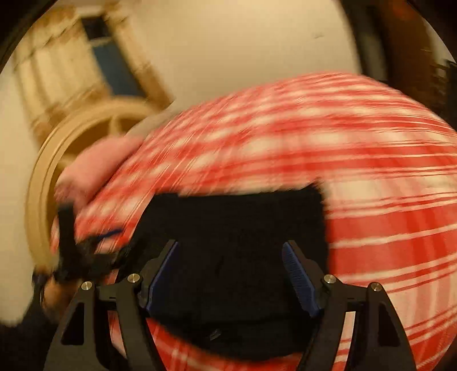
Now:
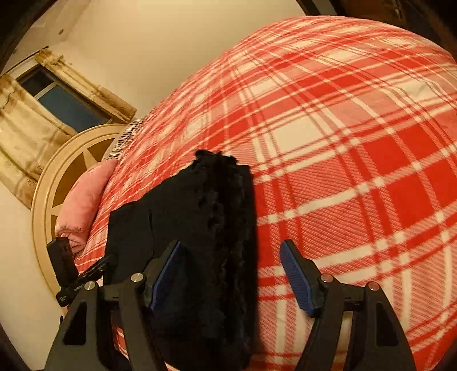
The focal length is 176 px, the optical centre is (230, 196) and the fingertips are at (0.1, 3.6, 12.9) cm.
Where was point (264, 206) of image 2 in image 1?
[336, 234]
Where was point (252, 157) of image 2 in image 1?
[329, 196]
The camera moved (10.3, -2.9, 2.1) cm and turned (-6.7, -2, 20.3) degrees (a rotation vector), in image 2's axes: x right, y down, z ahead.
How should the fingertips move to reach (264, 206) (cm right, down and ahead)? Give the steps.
In image 1: (336, 234)
Lens distortion: too large to triangulate
Depth ≈ 14.6 cm
Right of the camera = (x − centre x) × depth ÷ focal length = (264 − 230) × 14.6 ÷ 176 = 2.8 cm
Down from the camera = (y − centre y) × depth ÷ focal length = (206 − 196) × 14.6 ÷ 176 = 0.8 cm
From the fingertips = (right, down, depth) − fingertips = (2.8, 0.8, 14.6) − (0.1, 3.6, 12.9) = (2.7, -2.8, 1.7) cm
Between the fingers? no
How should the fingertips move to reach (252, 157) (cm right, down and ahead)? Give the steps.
In image 1: (329, 196)
Lens distortion: too large to triangulate
Depth ≈ 18.3 cm
Right of the camera ≈ 2.4 cm
Down from the camera ≈ -4.2 cm
From the fingertips = (right, down, depth) − fingertips = (2.4, -4.2, 18.3) − (0.1, 3.6, 12.9) = (2.3, -7.8, 5.4) cm
Between the fingers? no
